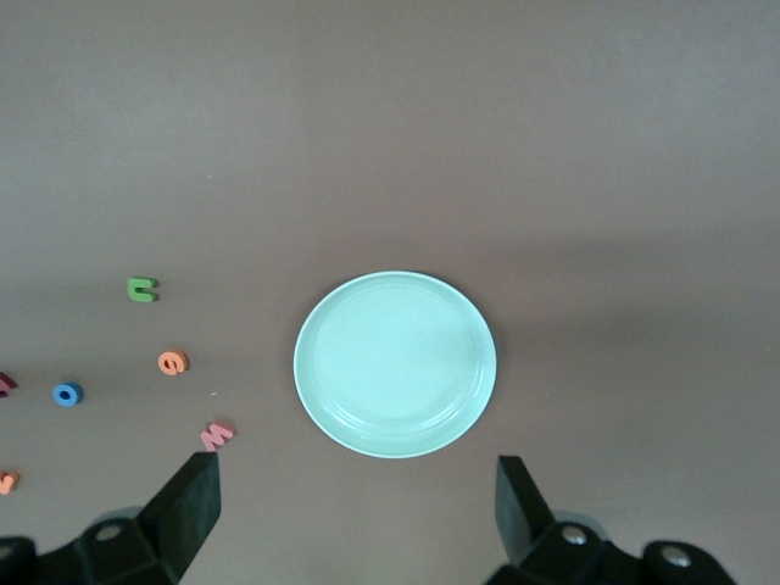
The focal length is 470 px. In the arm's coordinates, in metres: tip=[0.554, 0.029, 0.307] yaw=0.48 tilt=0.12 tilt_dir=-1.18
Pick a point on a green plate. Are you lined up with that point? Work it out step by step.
Green plate: pixel (395, 363)
Where the gripper would land: (381, 284)
Error right in the image ≈ 0.013 m
Error up in the image ≈ -0.086 m
Image right, in the arm's axes = (cos(yaw), sin(yaw)) = (cos(0.48), sin(0.48)) = (0.887, 0.462)
Image up, in the arm's axes = (-sin(yaw), cos(yaw)) = (-0.462, 0.887)
Move = error right · image right + error up · image up = 0.013 · (0.887, 0.462) + (-0.086) · (-0.462, 0.887) = (0.051, -0.070) m
New position = tip + move = (0.554, 0.029) + (0.051, -0.070) = (0.605, -0.041) m
Distance to move = √(0.051² + (-0.070)²) = 0.087 m
Lined up (within 0.02 m)? 0.087 ≥ 0.02, so no
